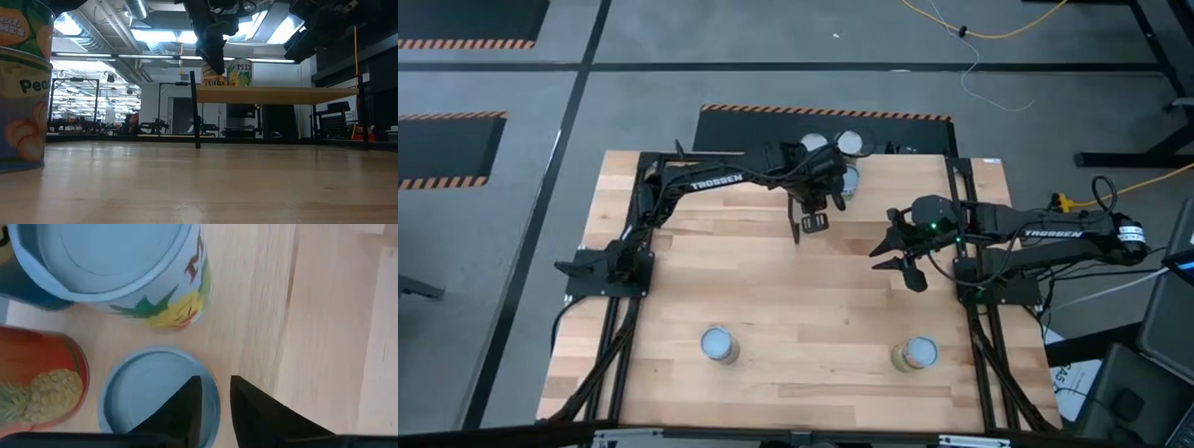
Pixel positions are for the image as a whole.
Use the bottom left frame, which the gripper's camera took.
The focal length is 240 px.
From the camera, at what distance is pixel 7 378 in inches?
4.01

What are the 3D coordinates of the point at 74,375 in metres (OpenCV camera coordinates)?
(-0.078, 0.025, 0.145)

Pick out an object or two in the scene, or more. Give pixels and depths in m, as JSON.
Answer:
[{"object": "orange pineapple can", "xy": [17, 393], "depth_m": 0.105}, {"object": "pale-lidded can", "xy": [143, 395], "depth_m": 0.137}, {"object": "colourful mix can", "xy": [103, 254], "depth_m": 0.073}]

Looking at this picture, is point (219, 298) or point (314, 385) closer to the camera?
point (219, 298)

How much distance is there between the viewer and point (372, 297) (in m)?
0.28

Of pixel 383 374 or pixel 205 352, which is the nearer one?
pixel 205 352

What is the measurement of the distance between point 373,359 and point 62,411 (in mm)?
313

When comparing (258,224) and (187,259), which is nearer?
(187,259)

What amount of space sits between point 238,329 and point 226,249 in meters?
0.05

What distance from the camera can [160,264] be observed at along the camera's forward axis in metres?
0.07

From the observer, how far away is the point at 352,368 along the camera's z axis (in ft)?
0.90

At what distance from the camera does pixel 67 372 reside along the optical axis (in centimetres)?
14.0

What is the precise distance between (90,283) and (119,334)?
8.5cm

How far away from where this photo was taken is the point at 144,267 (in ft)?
0.23

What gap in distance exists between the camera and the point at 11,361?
0.352 ft

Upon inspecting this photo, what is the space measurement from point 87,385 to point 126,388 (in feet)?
0.12

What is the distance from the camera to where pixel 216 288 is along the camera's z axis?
150 mm

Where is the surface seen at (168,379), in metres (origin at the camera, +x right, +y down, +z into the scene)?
(-0.018, 0.025, 0.136)
